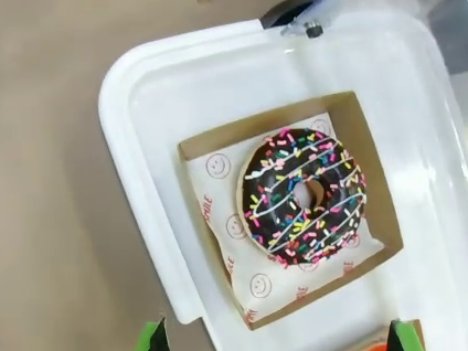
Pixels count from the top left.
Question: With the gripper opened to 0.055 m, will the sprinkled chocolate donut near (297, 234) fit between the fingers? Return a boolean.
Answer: false

